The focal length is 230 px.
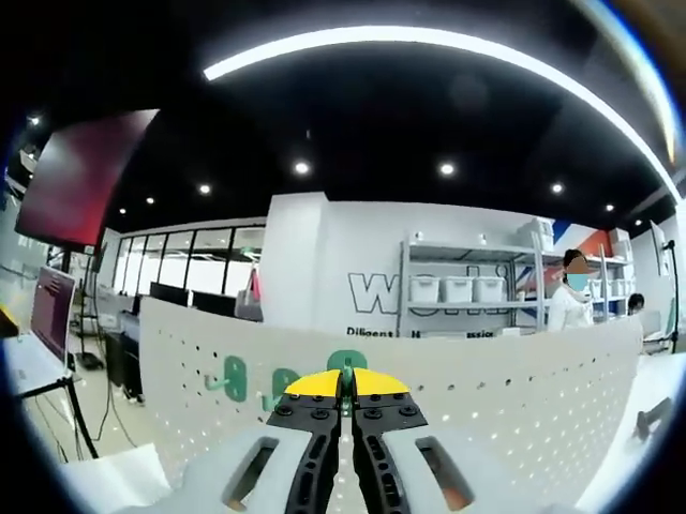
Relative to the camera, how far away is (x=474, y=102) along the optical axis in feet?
4.759

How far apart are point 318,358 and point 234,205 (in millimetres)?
4237

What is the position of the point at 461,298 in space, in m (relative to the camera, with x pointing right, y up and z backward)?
(1.045, -0.301, -1.864)

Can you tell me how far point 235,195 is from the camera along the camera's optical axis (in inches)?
136.18

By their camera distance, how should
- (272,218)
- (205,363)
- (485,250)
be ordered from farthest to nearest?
(272,218) > (485,250) > (205,363)

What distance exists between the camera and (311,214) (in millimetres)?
2629

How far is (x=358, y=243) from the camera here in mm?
2715

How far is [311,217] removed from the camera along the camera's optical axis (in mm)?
2620

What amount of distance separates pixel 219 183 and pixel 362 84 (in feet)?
9.209

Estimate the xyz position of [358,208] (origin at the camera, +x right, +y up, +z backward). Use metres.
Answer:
(0.153, 0.727, -2.831)

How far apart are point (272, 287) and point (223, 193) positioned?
87.05 inches

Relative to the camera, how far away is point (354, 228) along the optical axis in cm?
277.0

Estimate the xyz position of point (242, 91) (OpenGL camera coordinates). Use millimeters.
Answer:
(-1052, 1765, -1612)

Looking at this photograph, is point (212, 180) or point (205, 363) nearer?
point (205, 363)

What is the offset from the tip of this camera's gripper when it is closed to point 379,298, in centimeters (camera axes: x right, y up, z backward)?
(36.6, -31.9, -240.2)

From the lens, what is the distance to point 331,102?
181.1 centimetres

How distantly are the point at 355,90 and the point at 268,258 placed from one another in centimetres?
207.2

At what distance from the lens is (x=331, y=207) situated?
2.893m

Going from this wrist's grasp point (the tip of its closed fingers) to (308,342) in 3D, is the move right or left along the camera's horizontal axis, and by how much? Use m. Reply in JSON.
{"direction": "left", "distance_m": 0.040}

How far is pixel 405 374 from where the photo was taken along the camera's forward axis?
146mm

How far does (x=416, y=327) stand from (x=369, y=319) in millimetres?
541

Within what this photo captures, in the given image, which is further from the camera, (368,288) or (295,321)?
(368,288)

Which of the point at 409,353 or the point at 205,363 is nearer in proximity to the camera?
the point at 409,353

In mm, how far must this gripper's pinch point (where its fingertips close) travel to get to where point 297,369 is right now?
64

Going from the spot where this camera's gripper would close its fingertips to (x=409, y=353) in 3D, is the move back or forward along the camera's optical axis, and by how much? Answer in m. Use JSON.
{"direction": "forward", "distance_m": 0.022}

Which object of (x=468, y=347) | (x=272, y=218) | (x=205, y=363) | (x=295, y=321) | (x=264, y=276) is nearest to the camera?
(x=468, y=347)

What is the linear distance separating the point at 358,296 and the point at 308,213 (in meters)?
1.140
